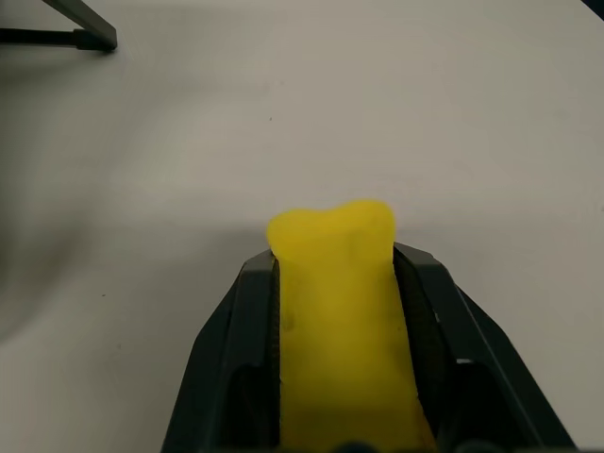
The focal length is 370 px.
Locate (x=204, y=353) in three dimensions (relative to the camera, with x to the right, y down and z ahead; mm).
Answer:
(-16, 22, 63)

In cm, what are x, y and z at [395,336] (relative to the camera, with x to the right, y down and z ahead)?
(2.1, 2.4, 7.9)

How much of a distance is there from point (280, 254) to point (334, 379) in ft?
0.100

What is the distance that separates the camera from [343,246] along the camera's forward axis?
8.8 cm

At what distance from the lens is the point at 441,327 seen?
0.210 feet

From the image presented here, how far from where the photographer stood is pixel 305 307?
0.086m

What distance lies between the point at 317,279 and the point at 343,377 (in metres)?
0.022

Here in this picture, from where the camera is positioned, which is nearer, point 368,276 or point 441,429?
point 441,429

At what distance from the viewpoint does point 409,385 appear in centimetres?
7.4

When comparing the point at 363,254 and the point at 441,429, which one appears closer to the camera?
the point at 441,429

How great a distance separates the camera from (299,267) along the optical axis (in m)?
0.088

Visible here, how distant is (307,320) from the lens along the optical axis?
8.4cm

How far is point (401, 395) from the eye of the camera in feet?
0.236

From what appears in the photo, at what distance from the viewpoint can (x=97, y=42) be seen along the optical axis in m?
0.195

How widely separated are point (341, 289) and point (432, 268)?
2.0 centimetres

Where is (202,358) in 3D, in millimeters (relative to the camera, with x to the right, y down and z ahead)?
(-16, 22, 62)

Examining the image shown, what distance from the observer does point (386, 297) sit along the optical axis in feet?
0.274

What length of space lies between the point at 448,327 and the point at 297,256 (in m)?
0.038
